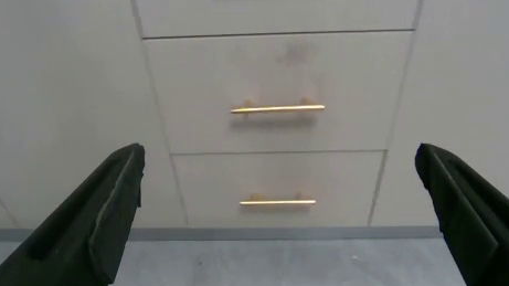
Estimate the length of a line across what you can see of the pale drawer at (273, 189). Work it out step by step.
Actual size ~ 41.6 cm
Opposite edges: (181, 189), (373, 189)
Size in pixels = 373 - 181 = 192 px
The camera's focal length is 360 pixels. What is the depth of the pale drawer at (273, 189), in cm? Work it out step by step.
Depth = focal length * actual size / size in pixels = 360 * 41.6 / 192 = 78.0 cm
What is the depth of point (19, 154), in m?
0.721
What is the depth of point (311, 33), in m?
0.560
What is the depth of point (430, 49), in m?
0.575
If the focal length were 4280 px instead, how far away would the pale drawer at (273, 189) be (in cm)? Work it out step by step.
Depth = focal length * actual size / size in pixels = 4280 * 41.6 / 192 = 927.3 cm
